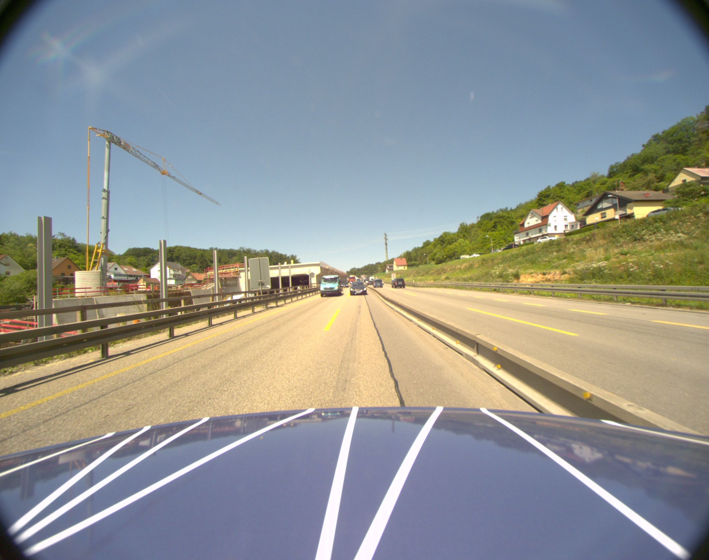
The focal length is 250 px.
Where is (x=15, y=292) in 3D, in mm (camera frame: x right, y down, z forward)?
(-55757, 1587, 40776)

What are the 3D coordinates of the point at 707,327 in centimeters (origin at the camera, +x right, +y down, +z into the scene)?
(1022, 131, 724)

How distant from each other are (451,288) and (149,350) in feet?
106

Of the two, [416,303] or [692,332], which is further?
[416,303]

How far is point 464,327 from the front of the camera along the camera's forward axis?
832 cm

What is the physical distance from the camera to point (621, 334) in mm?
6790

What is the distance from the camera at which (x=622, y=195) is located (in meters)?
52.5

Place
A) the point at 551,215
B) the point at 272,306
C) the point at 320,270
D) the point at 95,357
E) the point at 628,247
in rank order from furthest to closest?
the point at 551,215 > the point at 320,270 > the point at 628,247 > the point at 272,306 > the point at 95,357

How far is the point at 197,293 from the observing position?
47773 mm

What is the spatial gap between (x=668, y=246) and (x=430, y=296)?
24.2 meters

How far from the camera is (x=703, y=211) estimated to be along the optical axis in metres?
24.6

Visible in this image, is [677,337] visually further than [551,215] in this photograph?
No

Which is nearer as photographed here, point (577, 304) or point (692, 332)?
point (692, 332)

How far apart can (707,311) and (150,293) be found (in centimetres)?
5432

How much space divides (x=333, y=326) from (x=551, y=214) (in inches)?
3346

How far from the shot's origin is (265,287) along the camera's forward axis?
15763mm

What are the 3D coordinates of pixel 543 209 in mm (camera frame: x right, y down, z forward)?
(56076, -21818, 74336)

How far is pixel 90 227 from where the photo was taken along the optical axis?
39611 mm

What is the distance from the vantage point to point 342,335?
7629 mm

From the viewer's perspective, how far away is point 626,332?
6.87 meters

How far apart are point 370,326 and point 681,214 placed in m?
39.2

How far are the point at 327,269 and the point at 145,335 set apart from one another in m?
61.8

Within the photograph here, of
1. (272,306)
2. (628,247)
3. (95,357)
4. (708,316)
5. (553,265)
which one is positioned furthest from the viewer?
(553,265)
